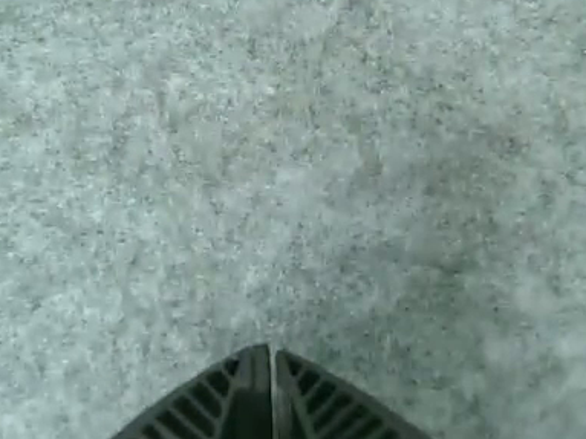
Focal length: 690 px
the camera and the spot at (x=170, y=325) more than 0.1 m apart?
yes
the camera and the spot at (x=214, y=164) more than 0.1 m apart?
yes
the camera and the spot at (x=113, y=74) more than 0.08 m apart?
yes
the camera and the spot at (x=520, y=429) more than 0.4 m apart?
no
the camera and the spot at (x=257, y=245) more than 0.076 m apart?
yes
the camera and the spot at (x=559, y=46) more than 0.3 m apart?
no
